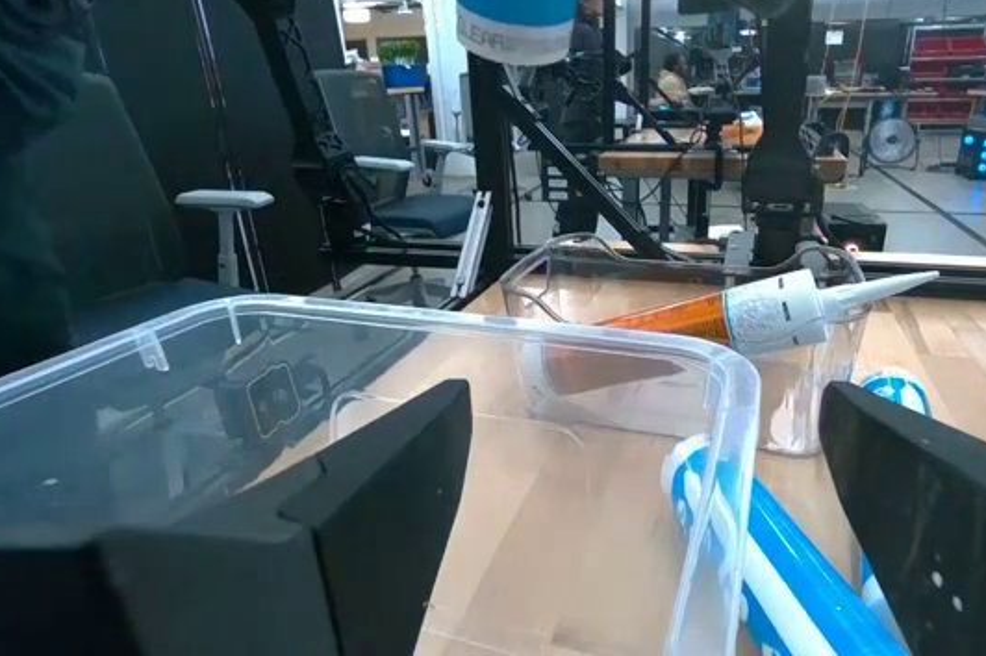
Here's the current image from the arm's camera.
For alignment with the blue tube at (803, 612), what lateral step should the arm take in cm? Digits only. Use signs: + is right. -> +7.8
Would the gripper still be short of the blue tube at (803, 612) after advancing 20 centimetres in the direction it points? -> No.
What vertical jog, in the gripper frame, puts the fingertips in line with the blue tube at (803, 612) in cm? Digits only. Use signs: + is up. -> -13.9
